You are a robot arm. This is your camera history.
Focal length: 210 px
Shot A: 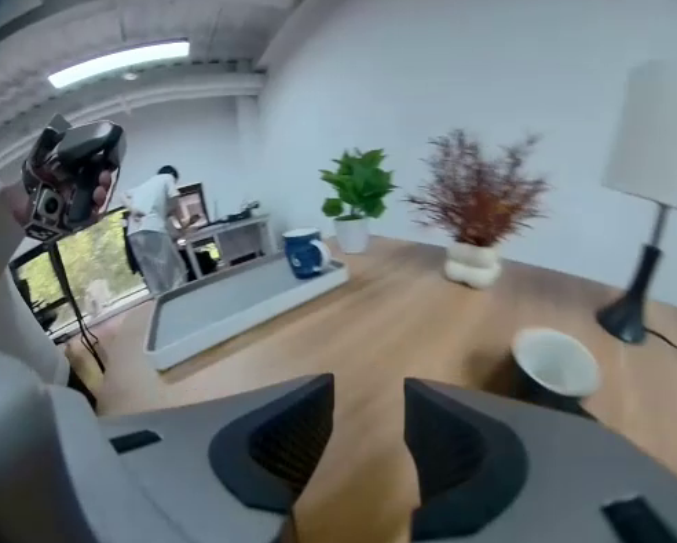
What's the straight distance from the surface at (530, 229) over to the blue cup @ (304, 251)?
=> 0.507 metres
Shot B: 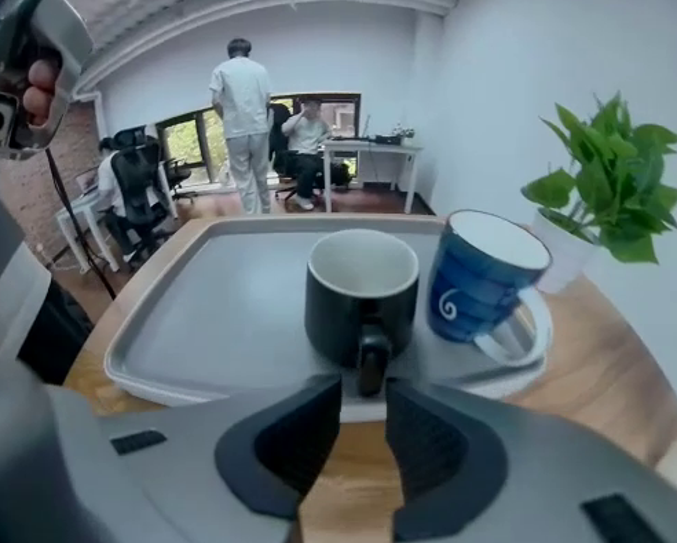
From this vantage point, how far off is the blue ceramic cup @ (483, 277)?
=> 0.104 metres
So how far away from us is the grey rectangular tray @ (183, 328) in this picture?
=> 0.175 metres
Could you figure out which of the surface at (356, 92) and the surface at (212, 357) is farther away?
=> the surface at (356, 92)
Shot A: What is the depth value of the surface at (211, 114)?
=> 2.409 metres
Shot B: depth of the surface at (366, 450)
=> 0.110 metres
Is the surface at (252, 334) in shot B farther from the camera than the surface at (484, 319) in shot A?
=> no
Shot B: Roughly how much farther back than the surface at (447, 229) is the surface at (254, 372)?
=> 0.023 metres
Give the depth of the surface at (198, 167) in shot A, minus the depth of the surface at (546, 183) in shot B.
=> 2.502 metres
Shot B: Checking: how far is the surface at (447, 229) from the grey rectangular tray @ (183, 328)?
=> 0.242 metres
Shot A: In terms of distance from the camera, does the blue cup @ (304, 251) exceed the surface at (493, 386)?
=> yes
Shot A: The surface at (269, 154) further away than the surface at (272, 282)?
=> yes
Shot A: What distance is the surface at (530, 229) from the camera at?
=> 0.358 metres
